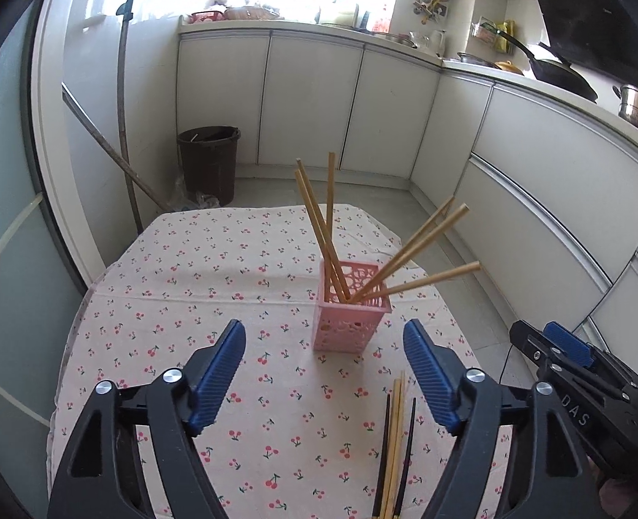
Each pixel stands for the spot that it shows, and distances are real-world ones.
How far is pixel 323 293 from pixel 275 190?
98.4 cm

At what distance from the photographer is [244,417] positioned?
0.797ft

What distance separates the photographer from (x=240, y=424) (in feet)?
0.772

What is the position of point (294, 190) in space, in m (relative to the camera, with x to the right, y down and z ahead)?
(-0.118, -0.321, 1.192)

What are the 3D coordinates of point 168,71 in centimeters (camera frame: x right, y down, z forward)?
(-60.7, -74.5, 70.2)

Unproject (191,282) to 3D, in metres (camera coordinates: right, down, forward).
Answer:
(-0.199, 0.036, 0.373)

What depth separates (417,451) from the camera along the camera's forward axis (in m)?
0.228

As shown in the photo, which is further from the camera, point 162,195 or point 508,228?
point 162,195

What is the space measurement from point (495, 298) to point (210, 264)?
2.988 ft

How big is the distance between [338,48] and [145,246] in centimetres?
103.8

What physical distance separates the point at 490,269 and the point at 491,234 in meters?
0.122

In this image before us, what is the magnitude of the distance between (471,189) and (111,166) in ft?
3.987

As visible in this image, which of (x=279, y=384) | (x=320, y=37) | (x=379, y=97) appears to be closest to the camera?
(x=279, y=384)

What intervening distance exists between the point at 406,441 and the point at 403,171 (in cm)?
130.8

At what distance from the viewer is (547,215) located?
0.527 meters

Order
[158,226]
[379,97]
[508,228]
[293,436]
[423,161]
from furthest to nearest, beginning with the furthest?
[423,161], [379,97], [508,228], [158,226], [293,436]

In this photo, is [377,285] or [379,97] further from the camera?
[379,97]

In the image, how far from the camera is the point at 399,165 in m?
1.268

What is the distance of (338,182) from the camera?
4.294ft

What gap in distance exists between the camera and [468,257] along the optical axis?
93.5cm

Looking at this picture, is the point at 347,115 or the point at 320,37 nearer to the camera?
the point at 320,37

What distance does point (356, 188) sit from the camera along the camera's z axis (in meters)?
1.306

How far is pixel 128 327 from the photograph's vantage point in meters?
0.290
